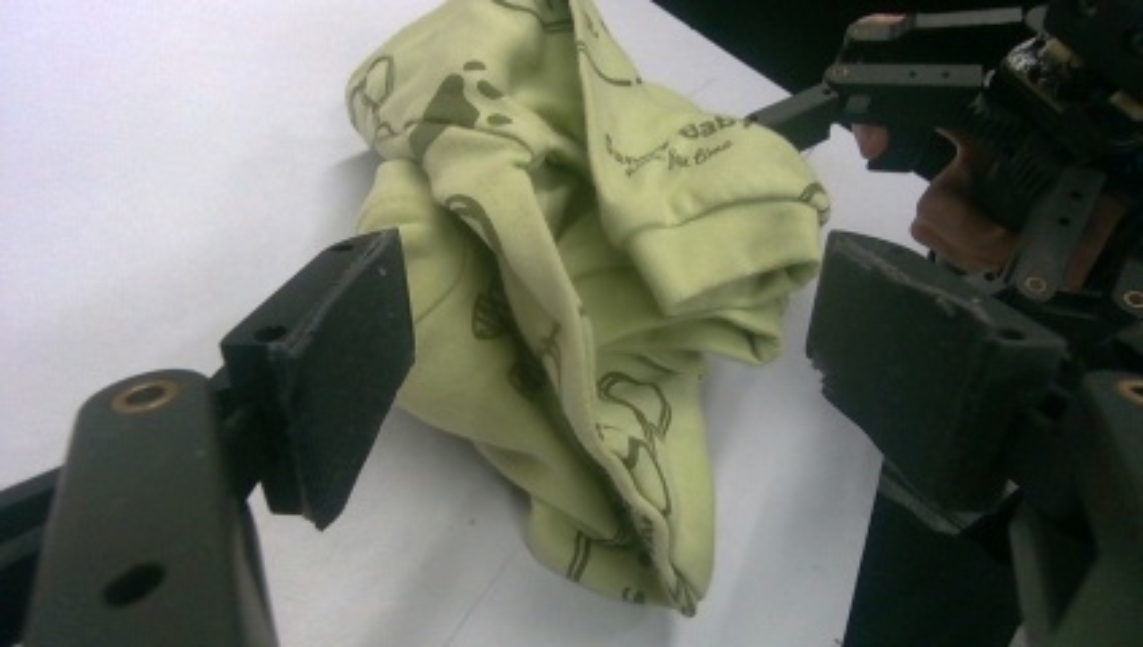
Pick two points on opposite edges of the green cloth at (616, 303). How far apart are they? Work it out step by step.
True span: about 12.3 cm
Edges: (363, 216), (771, 357)
Apparent span = sqrt((771 - 363)^2 + (357 - 216)^2) = 432 px
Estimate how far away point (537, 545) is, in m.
0.181
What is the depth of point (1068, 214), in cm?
16.9
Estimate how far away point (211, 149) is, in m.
0.234
